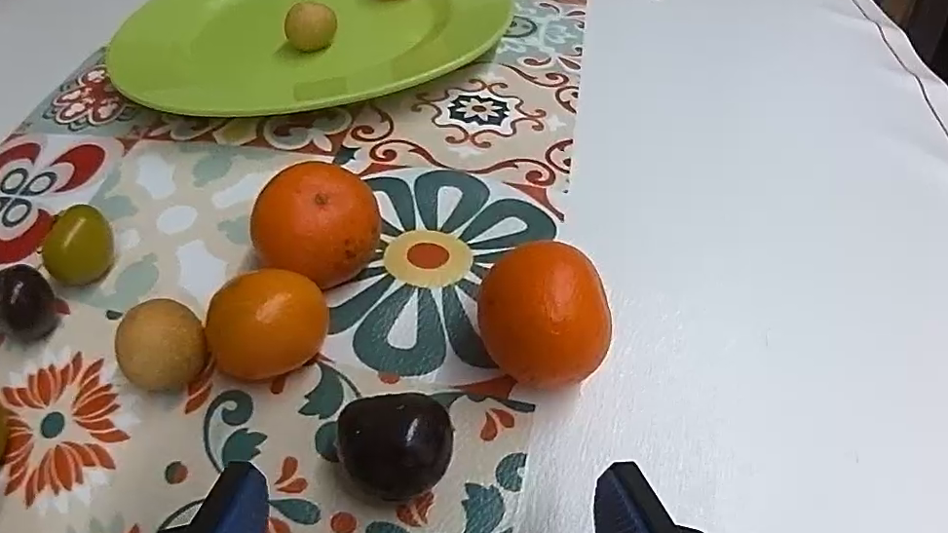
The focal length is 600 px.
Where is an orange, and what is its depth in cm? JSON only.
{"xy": [545, 320], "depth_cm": 14.5}
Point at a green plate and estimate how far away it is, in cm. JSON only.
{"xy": [204, 48], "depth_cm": 28.7}
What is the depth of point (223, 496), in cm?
10.0
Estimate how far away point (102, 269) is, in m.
0.189
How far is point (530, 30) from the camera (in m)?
0.302
